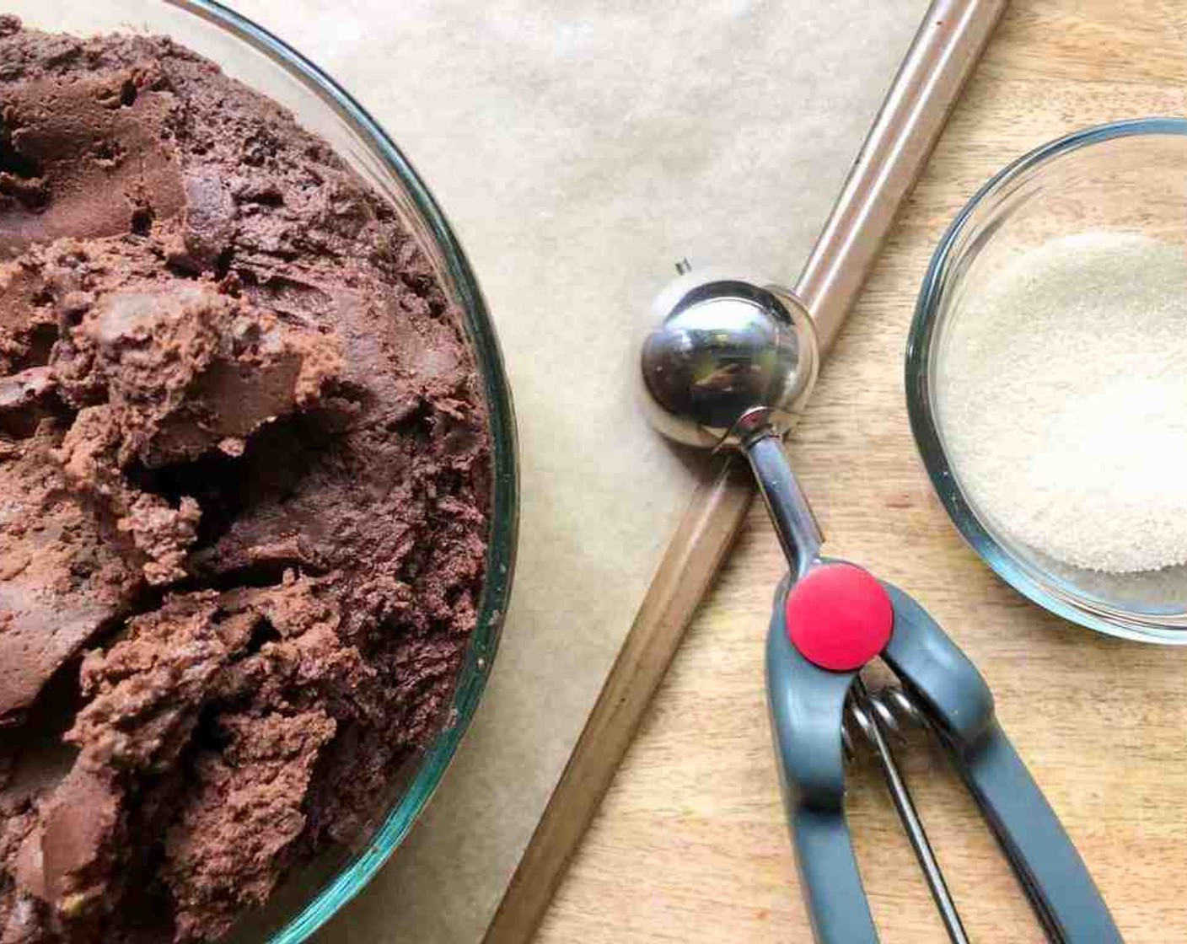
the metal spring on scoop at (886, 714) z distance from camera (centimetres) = 39
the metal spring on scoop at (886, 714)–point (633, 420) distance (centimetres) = 9
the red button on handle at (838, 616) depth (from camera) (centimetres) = 39
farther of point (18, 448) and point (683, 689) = point (683, 689)
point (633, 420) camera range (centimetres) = 41
